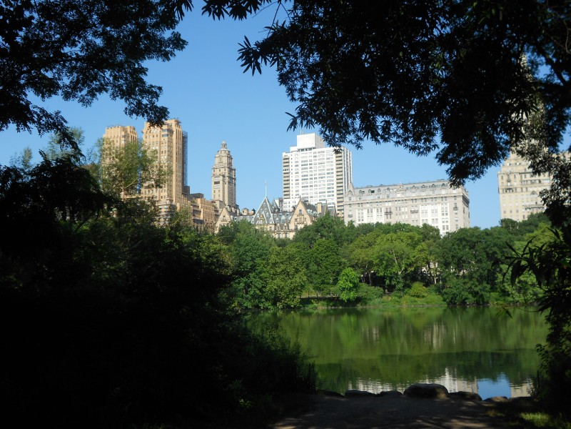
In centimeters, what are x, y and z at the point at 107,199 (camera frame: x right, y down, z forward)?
(-306, -25, 927)

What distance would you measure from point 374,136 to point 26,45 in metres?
4.95

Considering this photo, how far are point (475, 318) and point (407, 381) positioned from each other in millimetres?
21942

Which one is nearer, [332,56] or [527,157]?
[332,56]

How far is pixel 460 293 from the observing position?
4734 centimetres

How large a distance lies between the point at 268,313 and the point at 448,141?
36925 millimetres

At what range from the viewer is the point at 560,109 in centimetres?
577

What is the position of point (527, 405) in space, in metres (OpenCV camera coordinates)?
(3.47, 2.73, 7.73)

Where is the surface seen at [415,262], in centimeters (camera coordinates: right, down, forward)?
(1333, 496, 5559)

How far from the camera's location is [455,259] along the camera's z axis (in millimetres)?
50219

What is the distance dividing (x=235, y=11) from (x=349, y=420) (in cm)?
530

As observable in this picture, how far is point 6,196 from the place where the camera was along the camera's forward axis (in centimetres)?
715

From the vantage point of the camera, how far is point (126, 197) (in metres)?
25.4

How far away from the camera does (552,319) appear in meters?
7.54

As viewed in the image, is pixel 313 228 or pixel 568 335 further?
pixel 313 228

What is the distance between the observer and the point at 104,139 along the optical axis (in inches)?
975

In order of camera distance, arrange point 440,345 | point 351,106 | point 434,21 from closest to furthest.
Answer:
point 434,21 → point 351,106 → point 440,345

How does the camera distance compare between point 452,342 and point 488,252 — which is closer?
point 452,342

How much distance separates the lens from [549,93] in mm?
5812

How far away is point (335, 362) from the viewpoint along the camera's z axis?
753 inches

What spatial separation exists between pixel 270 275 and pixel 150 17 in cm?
3891

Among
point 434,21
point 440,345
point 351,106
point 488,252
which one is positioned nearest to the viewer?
point 434,21

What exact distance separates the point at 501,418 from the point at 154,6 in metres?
7.60
